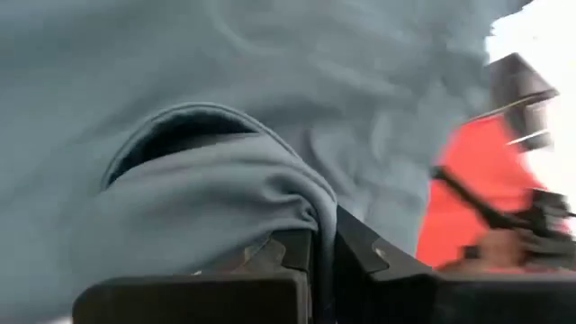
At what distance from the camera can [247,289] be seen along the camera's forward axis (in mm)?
35

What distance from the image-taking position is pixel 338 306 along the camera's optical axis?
7.9 cm

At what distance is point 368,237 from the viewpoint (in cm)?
7.5

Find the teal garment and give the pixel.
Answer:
(306,211)

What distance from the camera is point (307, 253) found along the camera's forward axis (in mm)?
67

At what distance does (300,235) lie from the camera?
76mm

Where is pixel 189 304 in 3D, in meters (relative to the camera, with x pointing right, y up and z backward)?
(-0.012, -0.017, -0.036)

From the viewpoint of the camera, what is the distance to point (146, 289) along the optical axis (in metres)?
0.035

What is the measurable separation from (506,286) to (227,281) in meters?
0.033

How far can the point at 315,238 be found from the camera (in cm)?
7.9

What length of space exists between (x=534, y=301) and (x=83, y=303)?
0.056 metres

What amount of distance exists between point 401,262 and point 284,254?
25 millimetres

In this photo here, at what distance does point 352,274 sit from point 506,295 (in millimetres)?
35

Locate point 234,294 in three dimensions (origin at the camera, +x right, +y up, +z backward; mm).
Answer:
(-7, -16, -35)

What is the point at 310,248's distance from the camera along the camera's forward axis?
2.74 inches
